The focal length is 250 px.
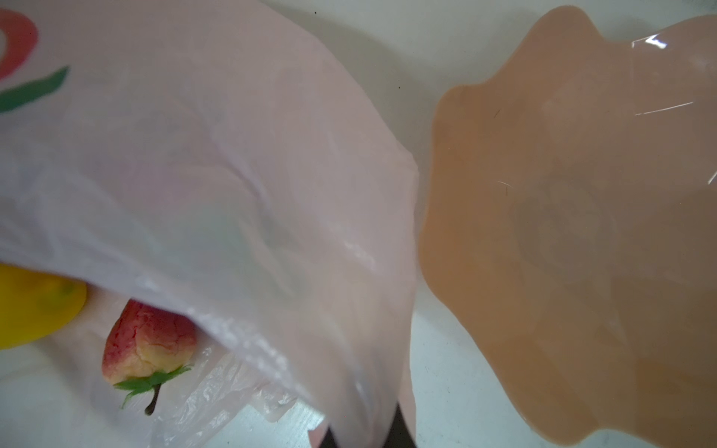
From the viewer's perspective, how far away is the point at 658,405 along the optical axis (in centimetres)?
14.4

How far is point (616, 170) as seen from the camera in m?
0.200

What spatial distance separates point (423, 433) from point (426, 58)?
0.997 feet

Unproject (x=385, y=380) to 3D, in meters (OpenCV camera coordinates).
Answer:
(0.005, 0.045, 0.074)

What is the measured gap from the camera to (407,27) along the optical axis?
0.820ft

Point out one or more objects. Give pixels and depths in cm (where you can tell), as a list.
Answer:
- scalloped peach plate (562, 232): 20.0 cm
- plastic bag (232, 155)

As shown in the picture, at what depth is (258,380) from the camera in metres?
0.204

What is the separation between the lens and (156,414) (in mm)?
203

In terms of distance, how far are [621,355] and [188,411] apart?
32.5 cm

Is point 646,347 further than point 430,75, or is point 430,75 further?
point 430,75

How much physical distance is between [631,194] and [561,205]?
0.054 metres

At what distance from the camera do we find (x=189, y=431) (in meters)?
0.200

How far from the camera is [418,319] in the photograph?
0.204 meters

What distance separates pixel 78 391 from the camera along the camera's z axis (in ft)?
0.690

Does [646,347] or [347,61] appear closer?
[646,347]

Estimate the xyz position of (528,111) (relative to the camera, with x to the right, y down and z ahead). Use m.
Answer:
(0.127, -0.079, 0.197)

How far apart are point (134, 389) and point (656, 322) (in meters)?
0.373

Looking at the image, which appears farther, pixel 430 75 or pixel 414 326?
pixel 430 75
